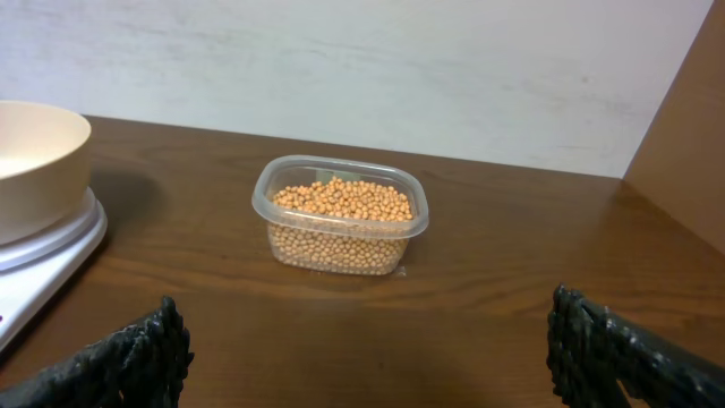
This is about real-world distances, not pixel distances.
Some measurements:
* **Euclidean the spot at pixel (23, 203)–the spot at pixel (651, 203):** 790 mm
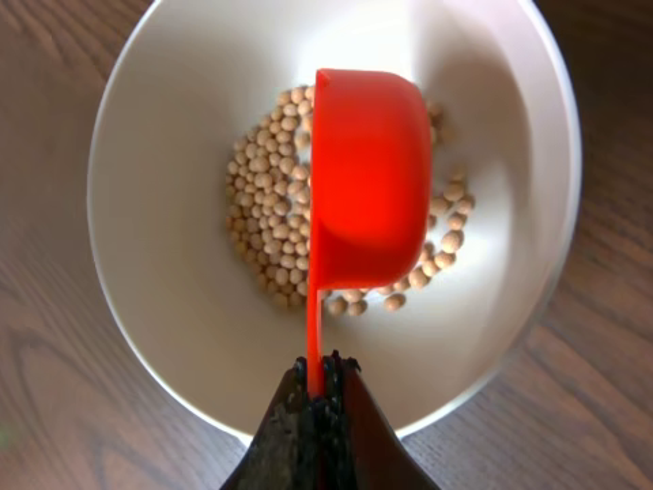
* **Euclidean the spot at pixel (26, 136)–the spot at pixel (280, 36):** 278 mm
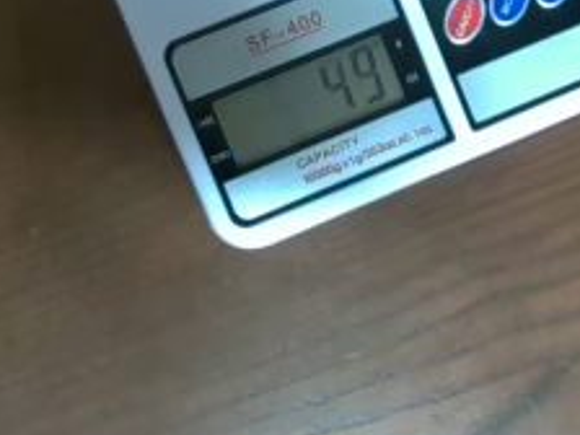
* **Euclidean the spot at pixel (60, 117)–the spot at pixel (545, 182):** 146 mm
